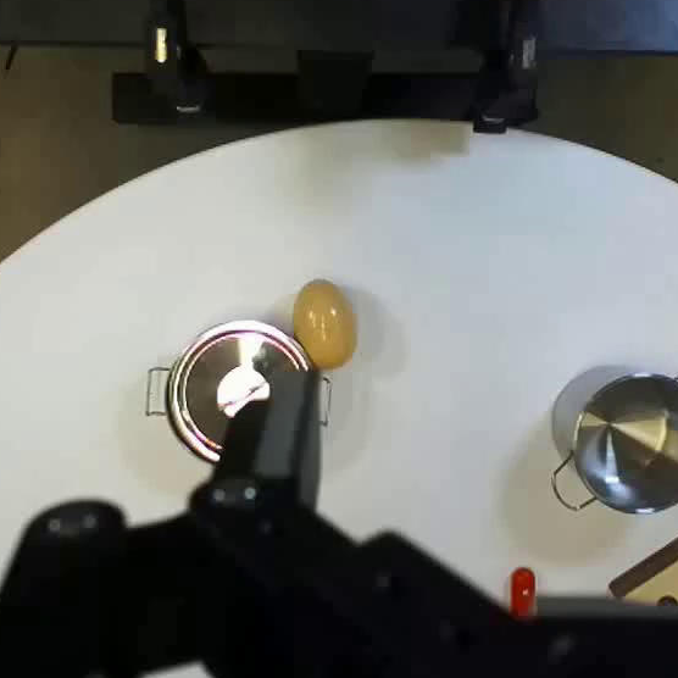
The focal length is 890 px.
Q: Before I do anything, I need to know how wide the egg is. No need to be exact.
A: I'd estimate 4 centimetres.
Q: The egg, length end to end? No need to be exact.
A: My estimate is 6 centimetres.
